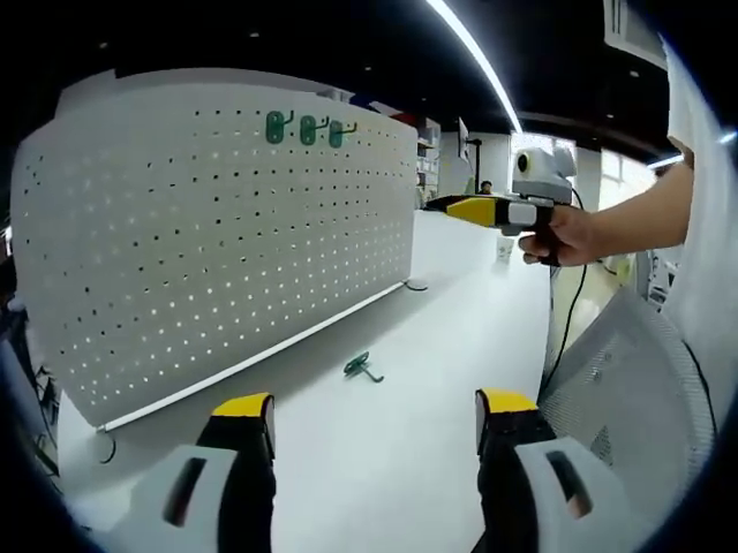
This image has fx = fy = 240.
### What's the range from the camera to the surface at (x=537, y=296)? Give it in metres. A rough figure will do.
0.54 metres

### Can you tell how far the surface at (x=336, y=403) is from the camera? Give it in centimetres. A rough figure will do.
26 centimetres

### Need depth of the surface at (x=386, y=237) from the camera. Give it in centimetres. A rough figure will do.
49 centimetres

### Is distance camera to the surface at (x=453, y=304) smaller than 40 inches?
yes

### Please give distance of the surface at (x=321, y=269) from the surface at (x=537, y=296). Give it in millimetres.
547 millimetres

